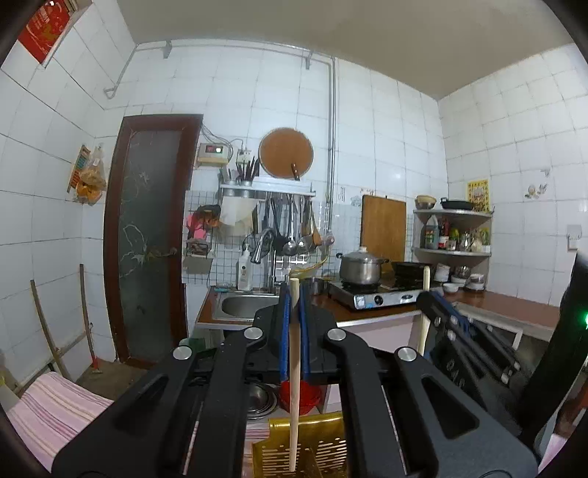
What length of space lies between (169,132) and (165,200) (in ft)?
1.582

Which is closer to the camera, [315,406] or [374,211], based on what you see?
[315,406]

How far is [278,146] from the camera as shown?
143.4 centimetres

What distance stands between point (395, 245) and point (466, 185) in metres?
0.974

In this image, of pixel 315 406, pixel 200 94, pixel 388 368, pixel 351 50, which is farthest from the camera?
pixel 351 50

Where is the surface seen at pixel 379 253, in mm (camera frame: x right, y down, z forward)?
(641, 146, 1621)

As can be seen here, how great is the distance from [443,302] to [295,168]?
1410 millimetres

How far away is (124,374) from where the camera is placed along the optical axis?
1.082m

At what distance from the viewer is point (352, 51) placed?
1.426m

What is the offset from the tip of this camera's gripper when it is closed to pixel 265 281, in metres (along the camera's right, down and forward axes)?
(-0.178, 0.265, 1.283)

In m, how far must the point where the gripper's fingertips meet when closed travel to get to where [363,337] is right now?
1.083

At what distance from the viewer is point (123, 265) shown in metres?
1.234

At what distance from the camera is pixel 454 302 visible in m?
1.172

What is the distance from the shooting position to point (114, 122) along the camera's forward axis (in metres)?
1.139

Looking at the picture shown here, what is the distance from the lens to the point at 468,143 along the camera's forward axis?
1562mm

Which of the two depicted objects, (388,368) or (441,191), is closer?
(388,368)

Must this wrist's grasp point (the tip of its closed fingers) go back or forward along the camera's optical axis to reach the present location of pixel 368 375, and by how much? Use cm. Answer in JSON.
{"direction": "back", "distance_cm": 7.7}

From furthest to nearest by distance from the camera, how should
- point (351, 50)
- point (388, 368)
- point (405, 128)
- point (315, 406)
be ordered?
point (405, 128) > point (351, 50) > point (315, 406) > point (388, 368)

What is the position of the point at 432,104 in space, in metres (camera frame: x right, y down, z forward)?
(1.518, -1.427, 1.848)

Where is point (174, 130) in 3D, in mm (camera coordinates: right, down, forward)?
(-816, -709, 1286)

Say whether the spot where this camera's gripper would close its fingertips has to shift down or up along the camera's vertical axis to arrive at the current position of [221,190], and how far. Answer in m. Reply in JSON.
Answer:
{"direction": "up", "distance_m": 0.299}

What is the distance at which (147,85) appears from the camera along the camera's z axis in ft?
3.883

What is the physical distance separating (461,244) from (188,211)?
201.8 centimetres

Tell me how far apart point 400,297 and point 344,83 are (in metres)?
1.683

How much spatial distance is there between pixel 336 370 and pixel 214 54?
2.023m

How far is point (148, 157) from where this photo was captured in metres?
1.257

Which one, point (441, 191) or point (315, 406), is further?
point (441, 191)
